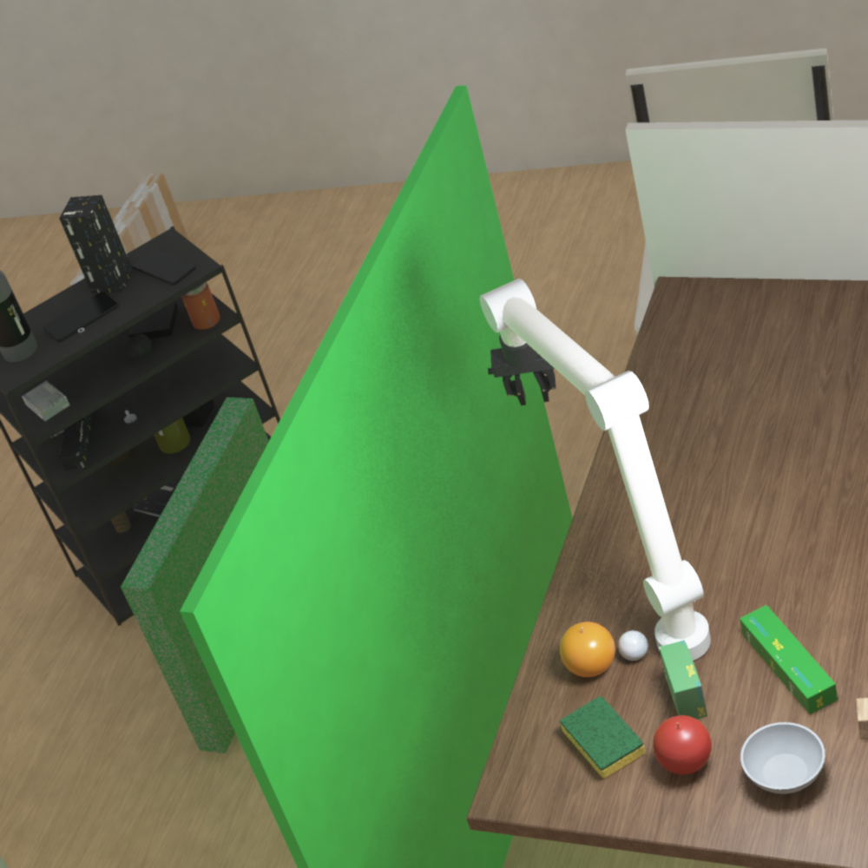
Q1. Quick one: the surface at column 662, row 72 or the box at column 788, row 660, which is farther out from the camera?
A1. surface at column 662, row 72

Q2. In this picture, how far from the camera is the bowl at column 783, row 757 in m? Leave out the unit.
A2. 2.53

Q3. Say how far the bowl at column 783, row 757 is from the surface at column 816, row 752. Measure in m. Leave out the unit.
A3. 0.05

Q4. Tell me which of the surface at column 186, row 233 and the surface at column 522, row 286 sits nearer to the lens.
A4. surface at column 522, row 286

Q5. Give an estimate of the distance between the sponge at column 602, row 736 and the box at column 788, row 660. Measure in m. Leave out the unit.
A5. 0.28

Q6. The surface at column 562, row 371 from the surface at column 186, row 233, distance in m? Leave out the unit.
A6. 3.05

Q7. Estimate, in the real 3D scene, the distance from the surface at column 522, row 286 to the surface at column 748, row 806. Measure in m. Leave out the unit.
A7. 0.80

